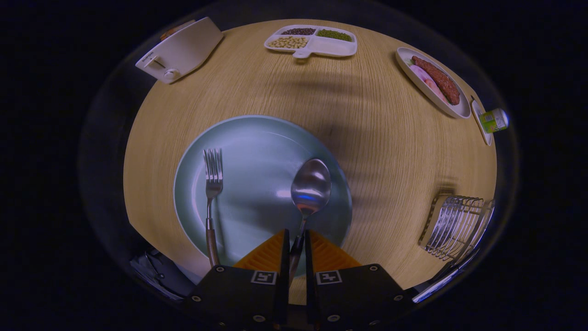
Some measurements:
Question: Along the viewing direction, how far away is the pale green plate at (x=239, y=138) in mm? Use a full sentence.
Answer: From where the picture was taken, the pale green plate at (x=239, y=138) is about 161 millimeters away.

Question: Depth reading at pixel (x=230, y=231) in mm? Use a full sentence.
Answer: The z-distance from the camera to pixel (x=230, y=231) is 165 millimeters.

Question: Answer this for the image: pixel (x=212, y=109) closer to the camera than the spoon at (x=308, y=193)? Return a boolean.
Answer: false

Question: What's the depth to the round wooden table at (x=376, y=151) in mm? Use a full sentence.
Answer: The depth of the round wooden table at (x=376, y=151) is 161 millimeters.

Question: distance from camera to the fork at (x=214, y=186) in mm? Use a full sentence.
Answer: Relative to the camera, the fork at (x=214, y=186) sits at a depth of 165 millimeters.

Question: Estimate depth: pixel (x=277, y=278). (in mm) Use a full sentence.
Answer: The image puts pixel (x=277, y=278) at a depth of 60 millimeters.

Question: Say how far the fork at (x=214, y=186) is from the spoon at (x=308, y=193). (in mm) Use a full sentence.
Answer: The distance of the fork at (x=214, y=186) from the spoon at (x=308, y=193) is about 116 millimeters.

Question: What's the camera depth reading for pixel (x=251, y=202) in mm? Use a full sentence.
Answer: Seen from the camera, pixel (x=251, y=202) lies at a depth of 165 millimeters.

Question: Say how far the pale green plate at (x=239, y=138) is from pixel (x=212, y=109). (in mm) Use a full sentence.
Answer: The actual distance between the pale green plate at (x=239, y=138) and pixel (x=212, y=109) is close to 89 millimeters.

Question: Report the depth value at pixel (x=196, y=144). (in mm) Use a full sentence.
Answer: Pixel (x=196, y=144) appears at a camera distance of 149 millimeters.

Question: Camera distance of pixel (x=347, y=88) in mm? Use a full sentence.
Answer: Measured from the camera, pixel (x=347, y=88) is 166 millimeters away.

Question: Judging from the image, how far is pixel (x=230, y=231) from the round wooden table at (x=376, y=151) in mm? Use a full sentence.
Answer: A straight line from pixel (x=230, y=231) to the round wooden table at (x=376, y=151) would be 213 millimeters long.

